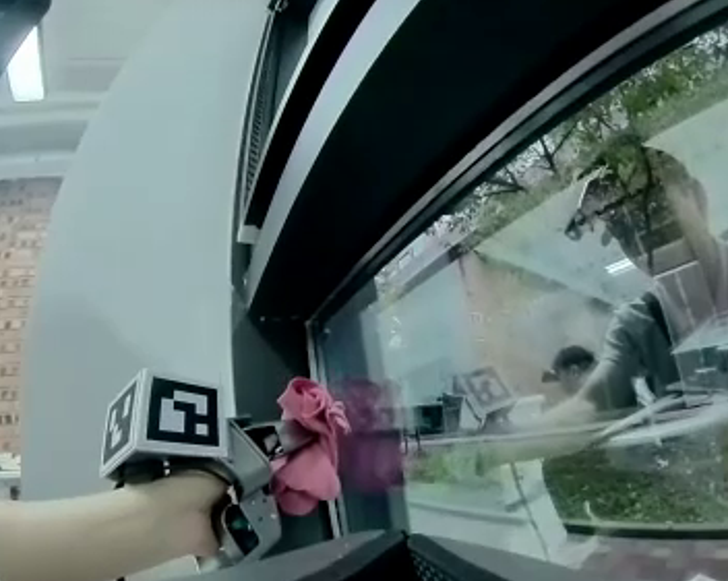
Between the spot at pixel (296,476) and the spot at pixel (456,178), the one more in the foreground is the spot at pixel (456,178).
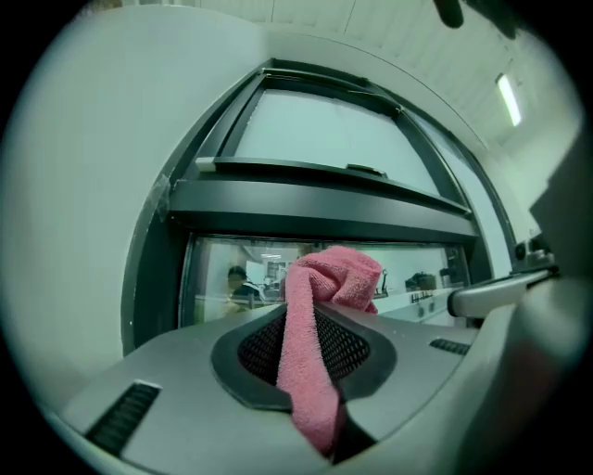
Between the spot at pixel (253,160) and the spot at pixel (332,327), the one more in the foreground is the spot at pixel (332,327).
